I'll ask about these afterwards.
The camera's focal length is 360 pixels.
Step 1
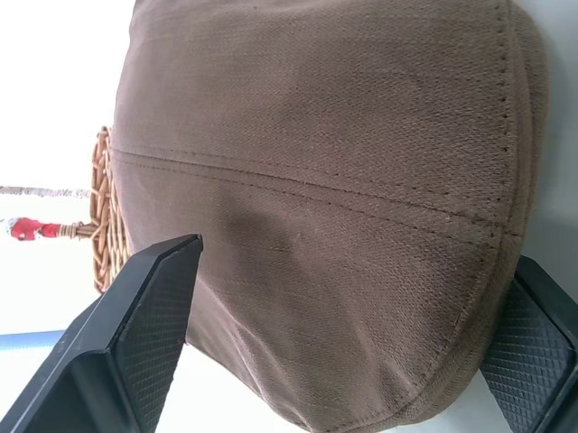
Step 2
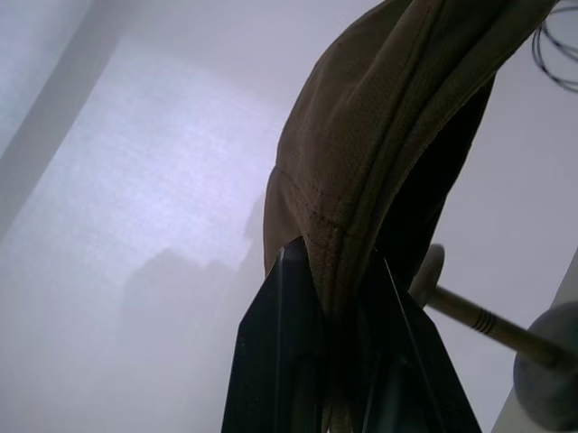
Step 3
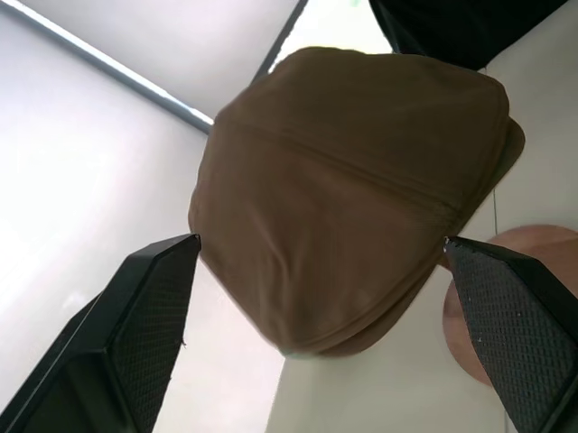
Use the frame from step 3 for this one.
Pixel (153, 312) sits 73 millimetres from the camera.
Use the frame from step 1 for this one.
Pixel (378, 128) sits 73 millimetres from the camera.
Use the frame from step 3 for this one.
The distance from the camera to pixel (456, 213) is 147 millimetres.
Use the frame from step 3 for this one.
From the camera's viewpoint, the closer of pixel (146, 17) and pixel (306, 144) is pixel (306, 144).
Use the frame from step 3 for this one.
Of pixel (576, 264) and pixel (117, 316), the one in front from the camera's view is pixel (117, 316).
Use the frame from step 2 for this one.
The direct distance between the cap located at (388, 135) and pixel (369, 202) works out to 13 millimetres.
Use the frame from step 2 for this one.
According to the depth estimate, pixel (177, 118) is 516 millimetres from the camera.
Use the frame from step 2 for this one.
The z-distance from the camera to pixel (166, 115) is 517 millimetres.
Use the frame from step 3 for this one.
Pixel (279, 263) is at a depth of 193 millimetres.
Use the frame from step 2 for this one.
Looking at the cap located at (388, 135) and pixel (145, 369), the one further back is pixel (145, 369).
